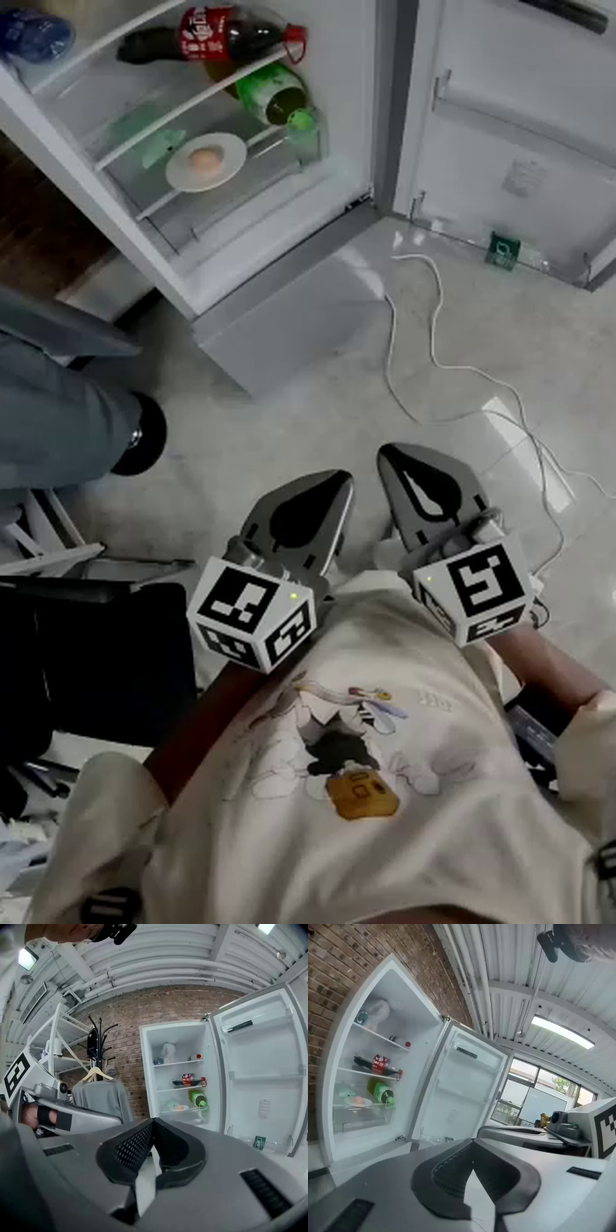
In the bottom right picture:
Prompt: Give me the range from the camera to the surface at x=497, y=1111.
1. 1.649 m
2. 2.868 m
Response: 2

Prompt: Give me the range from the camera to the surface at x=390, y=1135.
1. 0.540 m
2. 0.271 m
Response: 1

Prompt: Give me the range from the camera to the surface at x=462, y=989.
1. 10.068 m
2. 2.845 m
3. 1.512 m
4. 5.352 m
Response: 3

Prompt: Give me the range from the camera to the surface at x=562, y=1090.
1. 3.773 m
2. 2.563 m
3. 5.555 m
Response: 2

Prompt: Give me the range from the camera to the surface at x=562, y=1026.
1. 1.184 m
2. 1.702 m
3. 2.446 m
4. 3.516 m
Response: 1

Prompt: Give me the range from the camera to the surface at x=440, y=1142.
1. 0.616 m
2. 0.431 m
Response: 1

